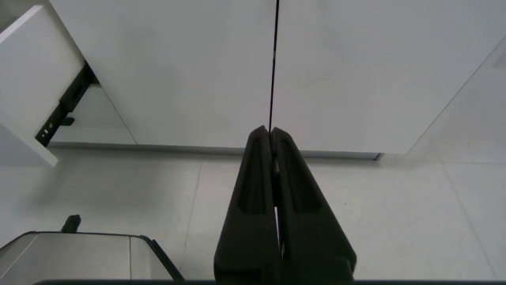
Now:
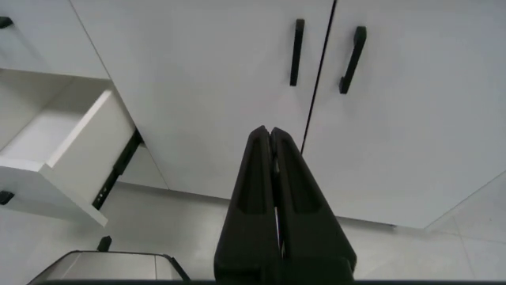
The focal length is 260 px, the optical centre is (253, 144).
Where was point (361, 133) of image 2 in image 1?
[333, 26]
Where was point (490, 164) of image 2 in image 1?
[467, 52]
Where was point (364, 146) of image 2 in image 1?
[338, 46]
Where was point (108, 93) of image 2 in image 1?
[40, 7]
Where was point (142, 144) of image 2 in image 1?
[96, 84]
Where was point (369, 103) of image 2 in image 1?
out of view
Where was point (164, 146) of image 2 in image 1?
[120, 80]
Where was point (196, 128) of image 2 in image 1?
[152, 47]
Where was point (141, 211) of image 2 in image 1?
[109, 175]
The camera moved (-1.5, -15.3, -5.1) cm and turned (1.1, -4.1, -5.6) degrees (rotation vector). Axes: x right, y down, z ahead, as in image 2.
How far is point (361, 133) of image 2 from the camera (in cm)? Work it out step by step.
In image 1: (333, 26)
Lens distortion: small
Without the rotation = (333, 26) rotated by (-1.1, 4.1, 5.6) degrees = (364, 38)
Disparity in y = 38 - 133 = -95 px
Pixels from centre = 38 - 144 = -106 px
Depth = (focal length * move down - pixels from centre * move ahead) / disparity = (260 * (-15.3) - (-106) * (-5.1)) / (-95) = (-3978 - 540.6) / (-95) = -4518.6 / (-95) = 47.6 cm
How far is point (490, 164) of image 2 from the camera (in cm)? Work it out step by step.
In image 1: (467, 52)
Lens distortion: small
Without the rotation = (467, 52) rotated by (-1.1, 4.1, 5.6) degrees = (507, 75)
Disparity in y = 75 - 164 = -89 px
Pixels from centre = 75 - 144 = -69 px
Depth = (focal length * move down - pixels from centre * move ahead) / disparity = (260 * (-15.3) - (-69) * (-5.1)) / (-89) = (-3978 - 351.9) / (-89) = -4329.9 / (-89) = 48.7 cm
